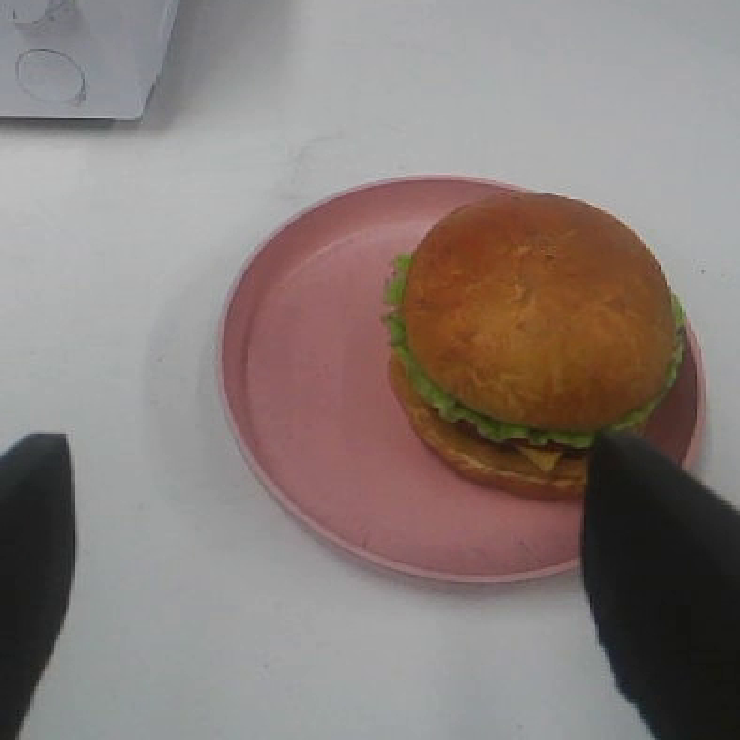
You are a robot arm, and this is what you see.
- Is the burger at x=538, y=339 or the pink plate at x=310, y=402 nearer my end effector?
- The burger
